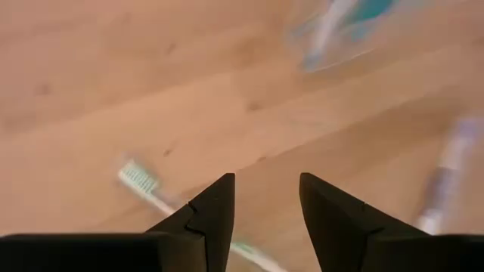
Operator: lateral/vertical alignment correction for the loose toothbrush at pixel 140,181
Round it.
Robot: Left: 10 cm, down: 5 cm
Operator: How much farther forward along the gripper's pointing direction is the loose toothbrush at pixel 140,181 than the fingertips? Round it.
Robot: 8 cm
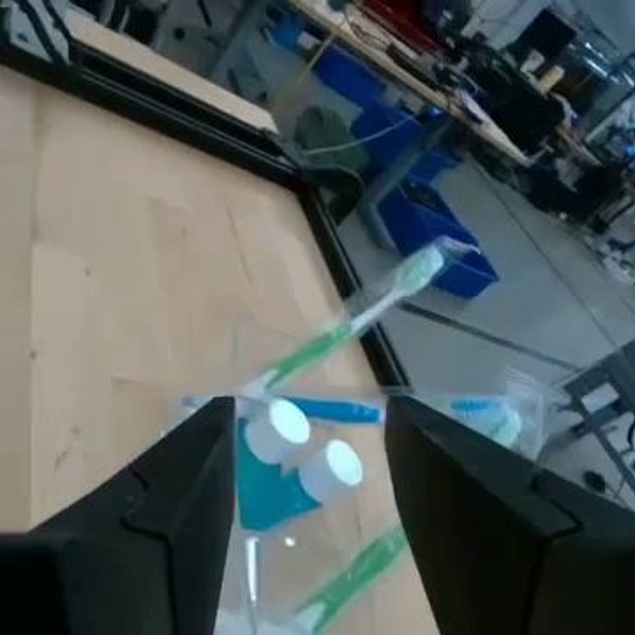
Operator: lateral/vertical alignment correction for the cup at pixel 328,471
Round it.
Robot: Right: 2 cm, down: 9 cm
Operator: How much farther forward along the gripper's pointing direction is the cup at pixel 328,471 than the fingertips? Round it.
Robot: 11 cm
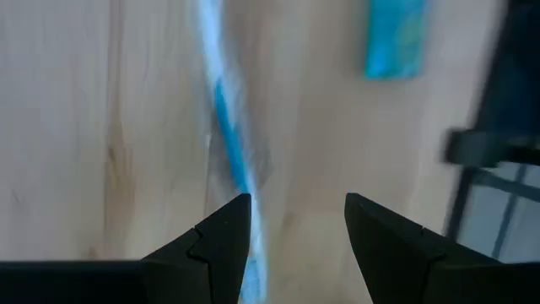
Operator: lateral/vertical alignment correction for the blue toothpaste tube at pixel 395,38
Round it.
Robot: Right: 5 cm, up: 6 cm
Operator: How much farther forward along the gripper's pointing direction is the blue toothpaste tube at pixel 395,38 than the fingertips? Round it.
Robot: 6 cm
